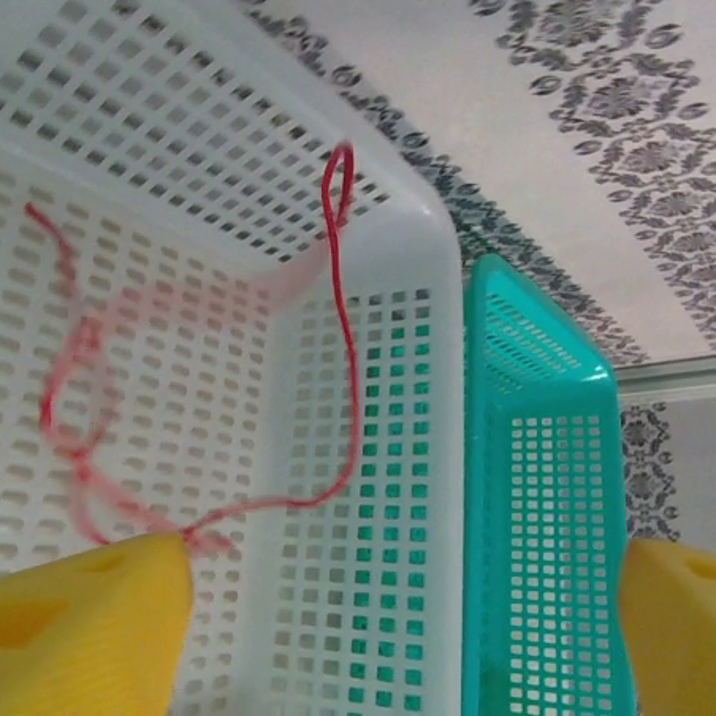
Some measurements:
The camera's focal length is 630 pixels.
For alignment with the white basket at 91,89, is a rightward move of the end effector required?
no
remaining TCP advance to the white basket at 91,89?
187 millimeters
